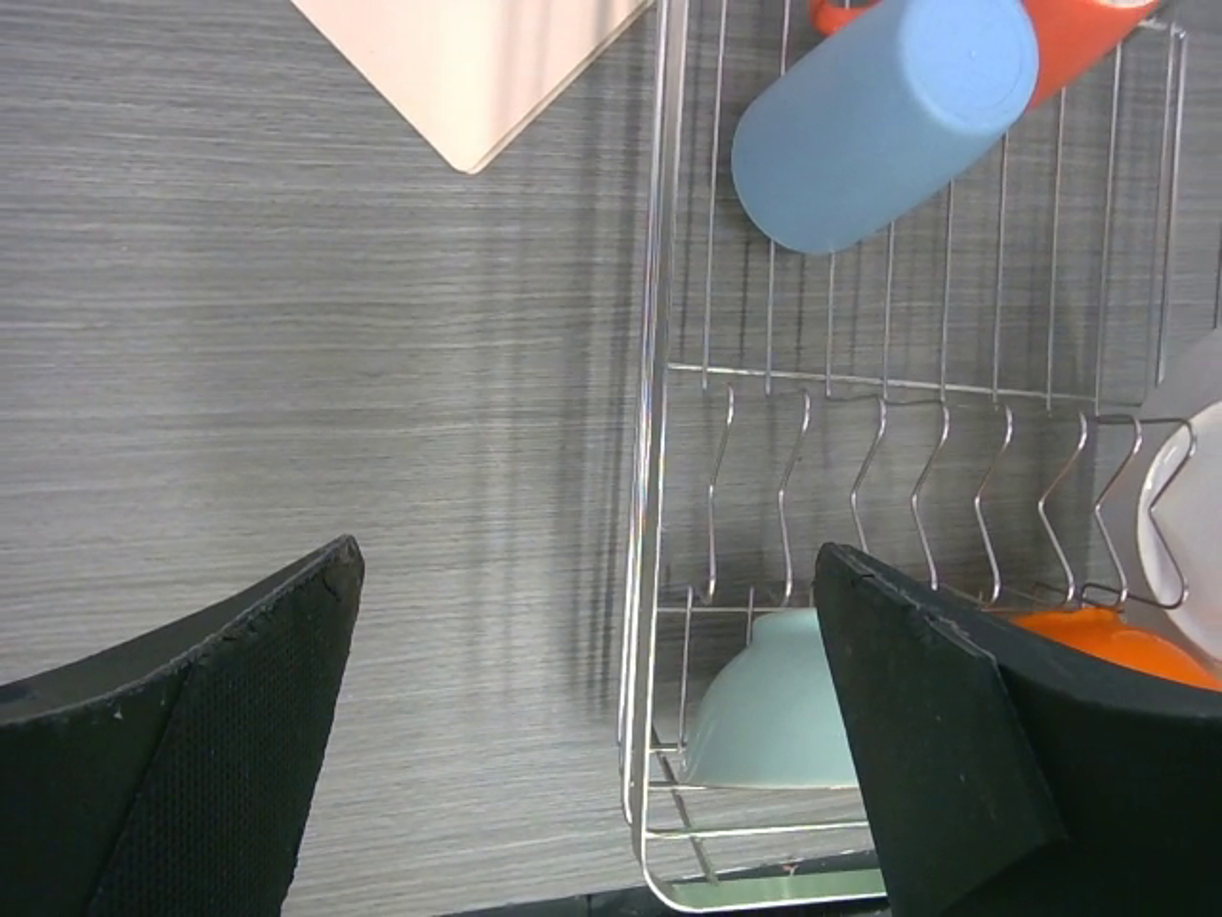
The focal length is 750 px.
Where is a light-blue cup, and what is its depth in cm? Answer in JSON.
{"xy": [905, 96], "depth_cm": 23.2}
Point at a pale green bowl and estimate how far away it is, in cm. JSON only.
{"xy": [770, 726], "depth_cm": 25.9}
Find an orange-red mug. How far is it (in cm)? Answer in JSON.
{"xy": [1079, 29], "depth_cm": 25.8}
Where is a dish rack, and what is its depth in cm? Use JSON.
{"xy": [919, 396], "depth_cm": 38.2}
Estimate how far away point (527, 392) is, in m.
0.339
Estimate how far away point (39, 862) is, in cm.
6.3
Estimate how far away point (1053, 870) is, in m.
0.075
